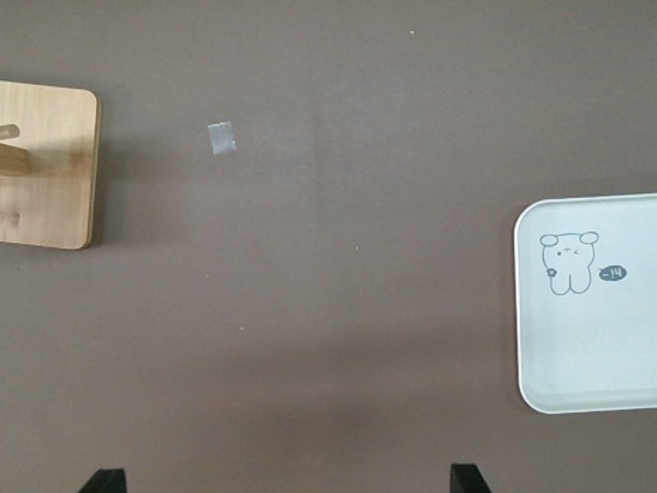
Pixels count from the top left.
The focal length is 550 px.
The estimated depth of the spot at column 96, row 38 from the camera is 21.7 in.
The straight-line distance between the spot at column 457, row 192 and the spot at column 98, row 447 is 18.0 in.
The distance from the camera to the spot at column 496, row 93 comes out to 21.7 in.
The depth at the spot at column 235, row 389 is 22.1 in.
